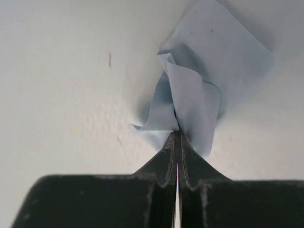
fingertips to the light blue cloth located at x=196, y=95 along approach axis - 2.9 centimetres.
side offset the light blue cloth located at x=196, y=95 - 1.4 centimetres right.
